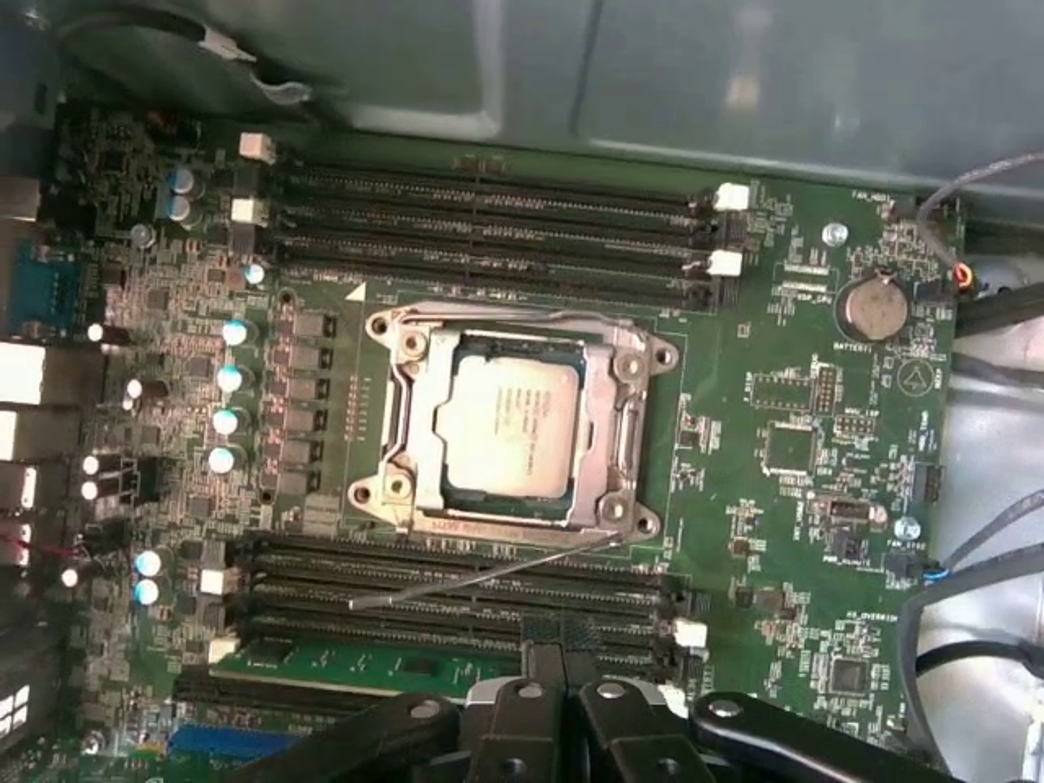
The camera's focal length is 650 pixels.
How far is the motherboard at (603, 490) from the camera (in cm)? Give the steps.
Real size ≈ 28.9 cm
Edges: (86, 444), (931, 520)
Size in pixels = √((931 − 86)² + (520 − 444)²) = 848 px
Distance from the camera = focal length × real size / size in pixels = 650 × 28.9 / 848 = 22.2 cm
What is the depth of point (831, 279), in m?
0.218
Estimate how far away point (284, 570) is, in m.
0.214
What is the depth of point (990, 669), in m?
0.231
